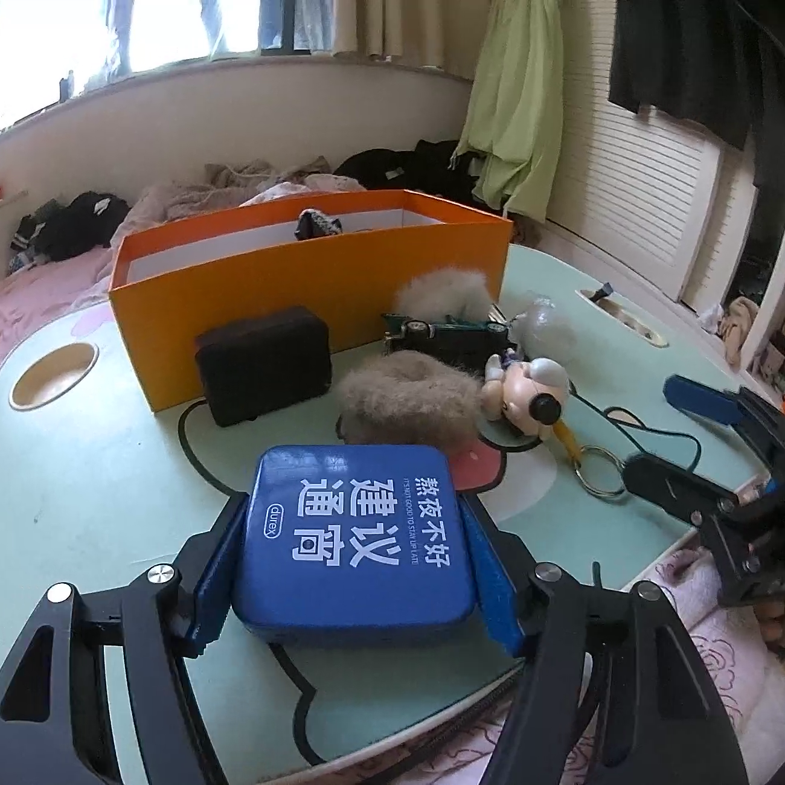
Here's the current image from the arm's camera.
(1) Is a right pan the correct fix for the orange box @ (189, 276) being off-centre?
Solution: no
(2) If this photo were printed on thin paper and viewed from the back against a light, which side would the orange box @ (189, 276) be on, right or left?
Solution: right
